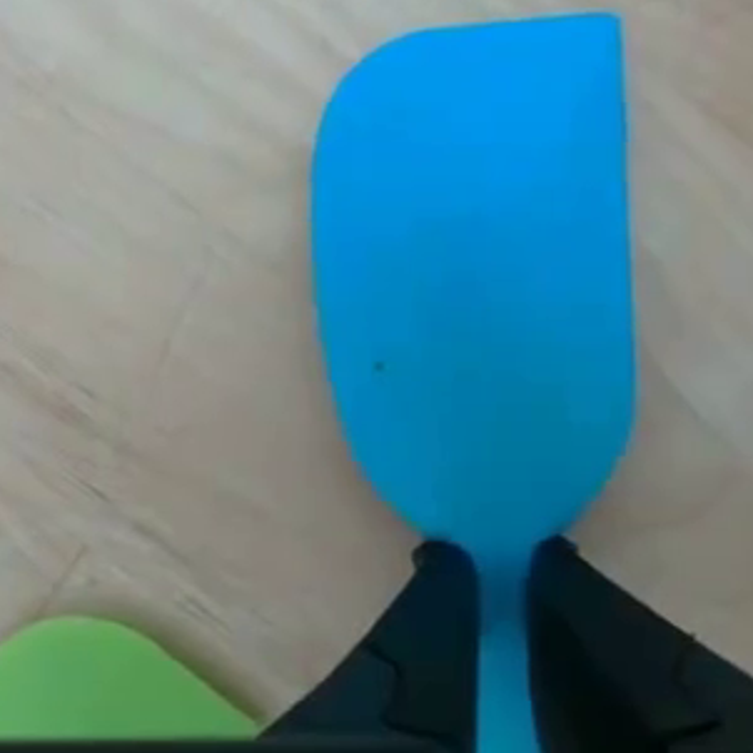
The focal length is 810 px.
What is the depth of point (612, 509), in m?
0.099
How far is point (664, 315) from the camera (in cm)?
9.4
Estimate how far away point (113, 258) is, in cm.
9.0
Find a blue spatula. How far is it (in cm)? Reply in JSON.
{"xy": [470, 165], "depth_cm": 8.8}
